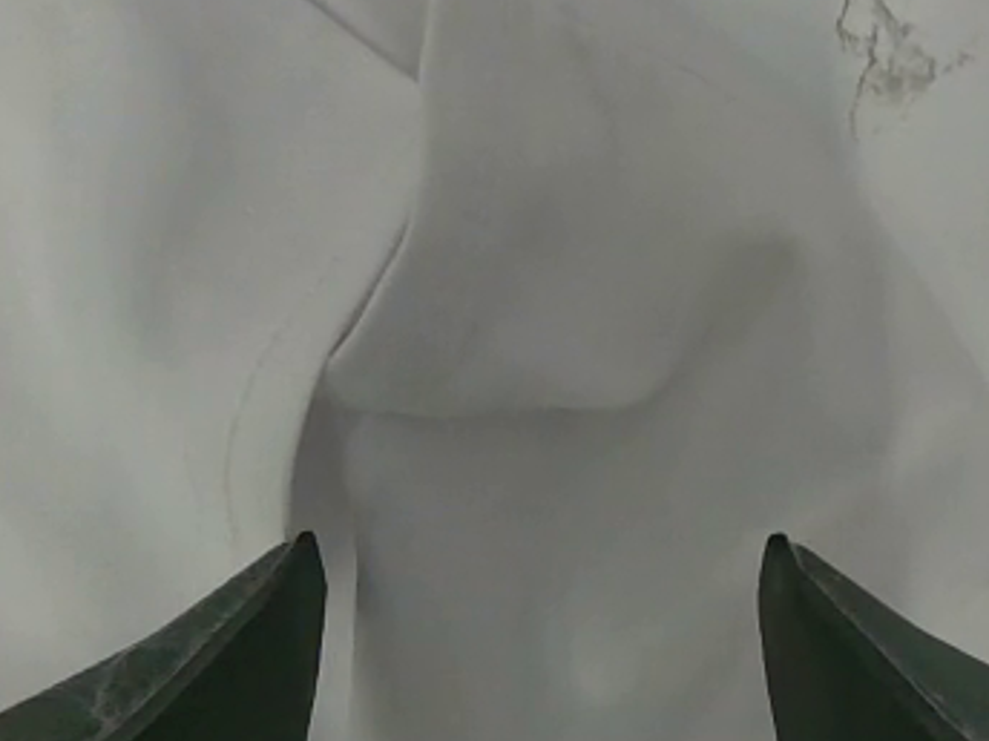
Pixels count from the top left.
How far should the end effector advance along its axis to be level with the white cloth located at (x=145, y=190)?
58 mm forward.
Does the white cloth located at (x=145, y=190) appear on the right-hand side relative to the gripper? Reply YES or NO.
NO
